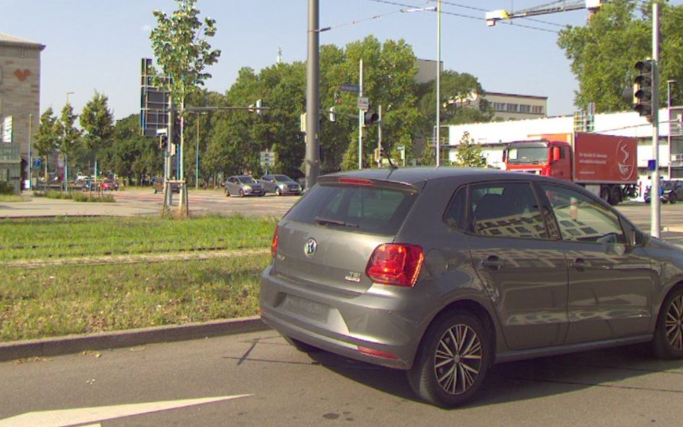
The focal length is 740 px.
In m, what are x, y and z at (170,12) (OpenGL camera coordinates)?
(-4.55, 5.14, -19.03)

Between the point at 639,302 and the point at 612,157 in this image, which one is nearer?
the point at 639,302

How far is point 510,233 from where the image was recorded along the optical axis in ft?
17.0

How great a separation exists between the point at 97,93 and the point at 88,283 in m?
36.8

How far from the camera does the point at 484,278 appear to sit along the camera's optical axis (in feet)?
16.3

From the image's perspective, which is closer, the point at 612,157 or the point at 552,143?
the point at 552,143

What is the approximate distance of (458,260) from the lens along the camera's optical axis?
15.8 ft

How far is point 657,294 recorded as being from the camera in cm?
618

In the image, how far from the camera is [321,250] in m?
4.89

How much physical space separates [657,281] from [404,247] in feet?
8.33

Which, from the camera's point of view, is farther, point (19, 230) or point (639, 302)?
point (19, 230)

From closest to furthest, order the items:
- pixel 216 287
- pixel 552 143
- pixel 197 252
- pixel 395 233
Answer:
pixel 395 233 < pixel 216 287 < pixel 197 252 < pixel 552 143

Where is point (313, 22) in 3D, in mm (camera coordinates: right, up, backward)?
(-947, 5941, -23720)

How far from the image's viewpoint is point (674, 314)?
20.9 ft

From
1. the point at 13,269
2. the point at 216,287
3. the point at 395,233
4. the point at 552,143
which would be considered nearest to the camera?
the point at 395,233

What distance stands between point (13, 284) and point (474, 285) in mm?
4825

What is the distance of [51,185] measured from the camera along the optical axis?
47087 mm

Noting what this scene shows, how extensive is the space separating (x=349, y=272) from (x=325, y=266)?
7.2 inches

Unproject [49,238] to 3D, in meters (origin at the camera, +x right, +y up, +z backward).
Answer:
(-4.93, -0.42, -11.98)

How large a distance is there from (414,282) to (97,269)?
482 cm

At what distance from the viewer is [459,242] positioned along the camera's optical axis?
15.7 feet

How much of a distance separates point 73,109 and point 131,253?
41.3 m

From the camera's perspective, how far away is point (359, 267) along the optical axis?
4.63 m
